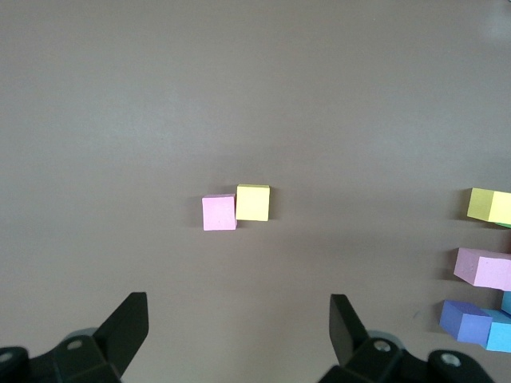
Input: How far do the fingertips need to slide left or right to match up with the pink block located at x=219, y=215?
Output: Left by 0.063 m.
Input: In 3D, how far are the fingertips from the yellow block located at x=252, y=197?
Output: 0.413 m.
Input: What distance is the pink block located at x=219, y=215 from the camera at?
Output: 0.577 m.
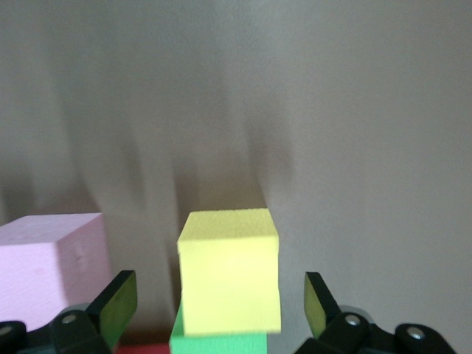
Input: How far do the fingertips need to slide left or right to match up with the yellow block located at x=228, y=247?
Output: Right by 0.005 m.
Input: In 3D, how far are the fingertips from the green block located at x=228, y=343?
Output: 0.043 m.
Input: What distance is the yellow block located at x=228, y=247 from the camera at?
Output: 0.154 m.
